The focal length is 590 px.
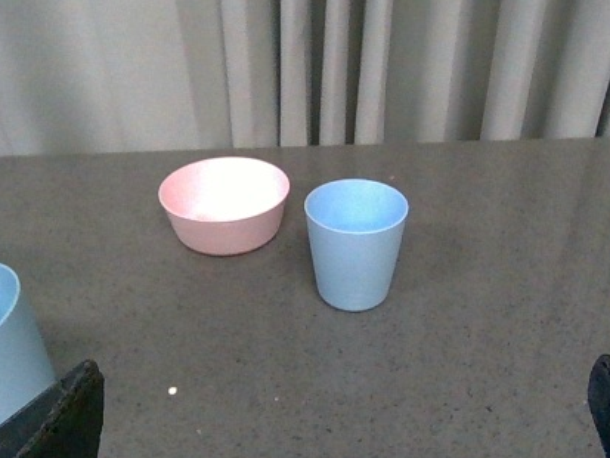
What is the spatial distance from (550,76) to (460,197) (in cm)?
21.8

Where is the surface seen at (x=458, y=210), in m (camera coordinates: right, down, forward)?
(0.151, -0.018, 0.583)

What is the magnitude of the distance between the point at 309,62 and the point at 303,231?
216mm

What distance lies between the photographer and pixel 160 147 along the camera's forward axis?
717 mm

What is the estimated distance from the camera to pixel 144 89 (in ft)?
2.211

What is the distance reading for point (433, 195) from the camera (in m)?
0.610

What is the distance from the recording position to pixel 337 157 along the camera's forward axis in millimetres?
688

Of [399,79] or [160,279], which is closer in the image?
[160,279]

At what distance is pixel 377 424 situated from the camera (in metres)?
0.363

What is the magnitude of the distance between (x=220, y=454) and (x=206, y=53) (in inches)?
17.76

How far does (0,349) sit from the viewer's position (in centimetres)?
29.6

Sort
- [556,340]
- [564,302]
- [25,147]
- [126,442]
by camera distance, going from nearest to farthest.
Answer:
1. [126,442]
2. [556,340]
3. [564,302]
4. [25,147]

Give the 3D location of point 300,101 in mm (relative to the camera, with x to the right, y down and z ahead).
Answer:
(-5, -147, 681)

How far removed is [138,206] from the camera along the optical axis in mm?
597

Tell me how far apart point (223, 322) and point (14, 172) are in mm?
375

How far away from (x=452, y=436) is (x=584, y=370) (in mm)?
115

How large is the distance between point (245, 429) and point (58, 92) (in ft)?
1.639

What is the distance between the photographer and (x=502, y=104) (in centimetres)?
70.1

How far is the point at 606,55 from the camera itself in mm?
653

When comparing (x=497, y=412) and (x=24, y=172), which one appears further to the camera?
(x=24, y=172)

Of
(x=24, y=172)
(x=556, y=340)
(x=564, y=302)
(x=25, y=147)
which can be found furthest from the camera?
(x=25, y=147)

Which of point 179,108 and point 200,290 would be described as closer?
point 200,290

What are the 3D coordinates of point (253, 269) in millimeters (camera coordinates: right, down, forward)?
(-44, 35, 502)
